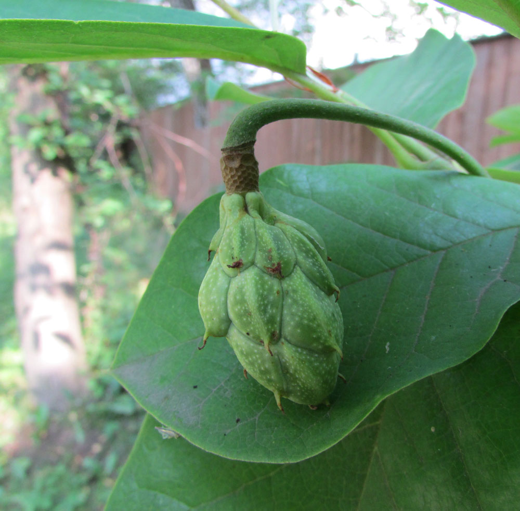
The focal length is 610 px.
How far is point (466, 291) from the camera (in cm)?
16.8
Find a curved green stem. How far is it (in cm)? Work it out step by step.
Pixel: (340, 113)
Edges: (240, 113), (488, 174)
Apparent size = √((488 − 240)² + (174 − 113)²) = 255 px
Actual size ≈ 6.6 cm
Depth = focal length × actual size ÷ apparent size = 610 × 6.6 ÷ 255 = 15.8 cm
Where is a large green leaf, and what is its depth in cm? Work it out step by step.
Pixel: (418, 80)
Edges: (356, 98), (473, 63)
Apparent size = √((473 − 356)² + (98 − 63)²) = 122 px
Actual size ≈ 5.0 cm
Depth = focal length × actual size ÷ apparent size = 610 × 5.0 ÷ 122 = 25.0 cm
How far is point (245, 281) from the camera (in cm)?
15.0
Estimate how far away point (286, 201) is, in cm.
19.3
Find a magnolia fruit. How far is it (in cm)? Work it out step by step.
Pixel: (273, 299)
Edges: (234, 193), (312, 407)
Apparent size = √((312 − 234)² + (407 − 193)²) = 228 px
Actual size ≈ 5.6 cm
Depth = focal length × actual size ÷ apparent size = 610 × 5.6 ÷ 228 = 15.0 cm
